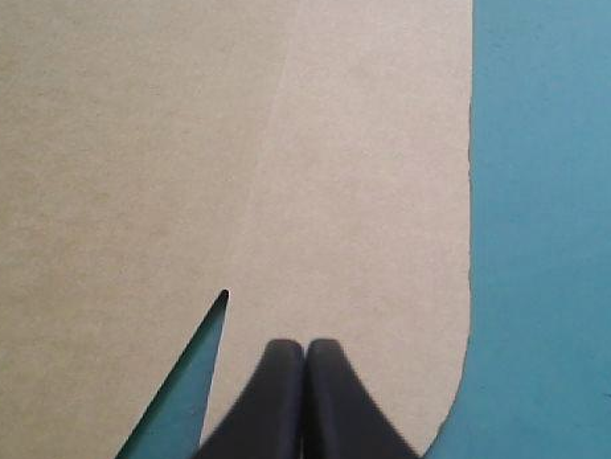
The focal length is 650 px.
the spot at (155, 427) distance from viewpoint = 23.6 cm
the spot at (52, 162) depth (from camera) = 29.9 cm
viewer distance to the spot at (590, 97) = 33.9 cm
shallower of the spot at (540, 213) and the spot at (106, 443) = the spot at (106, 443)
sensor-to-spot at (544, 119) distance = 32.9 cm
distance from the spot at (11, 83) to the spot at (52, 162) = 5.8 cm
